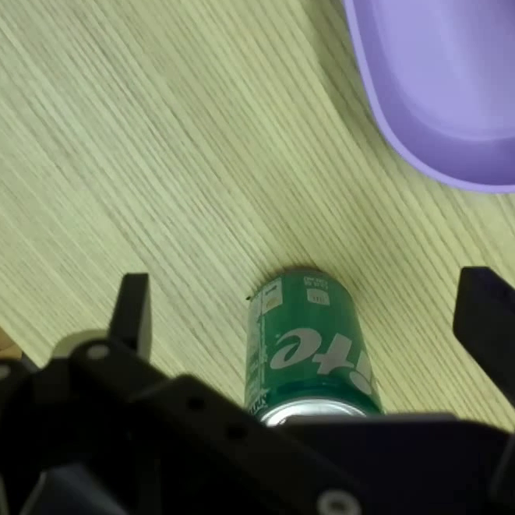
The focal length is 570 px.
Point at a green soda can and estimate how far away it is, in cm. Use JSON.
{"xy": [311, 379], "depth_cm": 21.7}
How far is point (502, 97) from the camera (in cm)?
25.8
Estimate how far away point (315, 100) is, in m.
0.267
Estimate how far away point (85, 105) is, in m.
0.277
